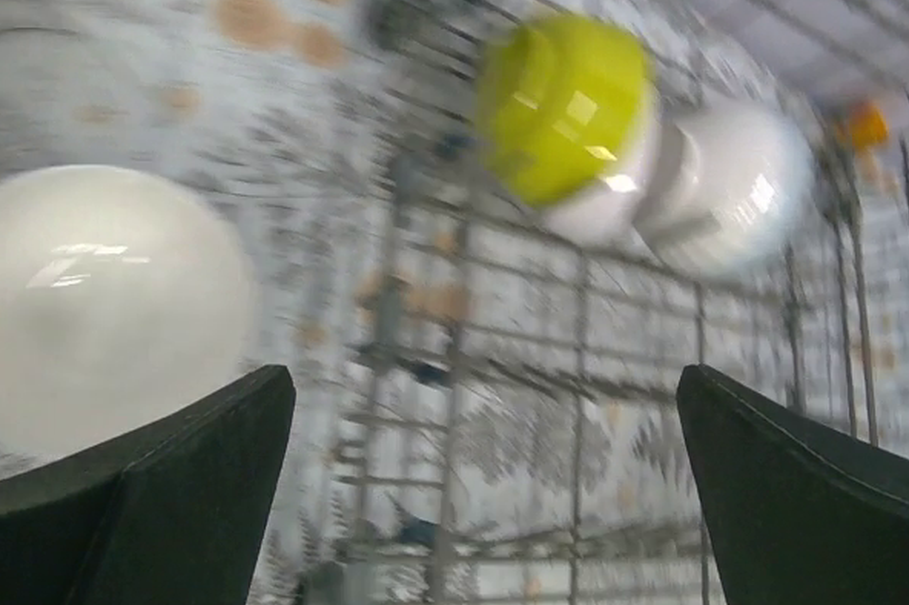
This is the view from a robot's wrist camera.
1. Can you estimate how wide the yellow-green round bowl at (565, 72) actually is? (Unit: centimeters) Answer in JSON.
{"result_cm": 8.9}
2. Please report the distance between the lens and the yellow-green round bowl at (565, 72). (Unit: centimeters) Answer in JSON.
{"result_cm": 32.5}
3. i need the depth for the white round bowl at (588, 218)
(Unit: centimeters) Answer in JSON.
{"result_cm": 36.9}
